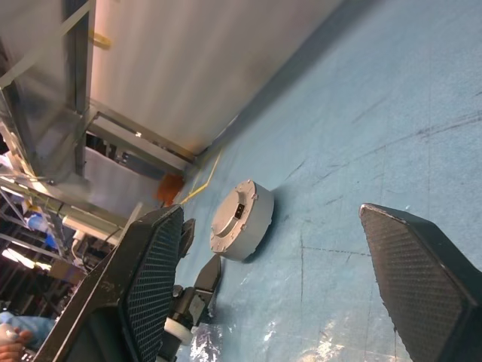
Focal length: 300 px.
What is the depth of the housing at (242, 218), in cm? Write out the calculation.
Actual size ≈ 9.8 cm
Endpoints: (222, 256), (260, 185)
Size in the image = √((260 - 222)² + (256 - 185)²) = 81 px
Depth = focal length · actual size / size in the image = 300 · 9.8 / 81 = 36.3 cm
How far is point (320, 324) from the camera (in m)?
0.23
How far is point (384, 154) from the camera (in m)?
0.25
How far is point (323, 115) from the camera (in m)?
0.39
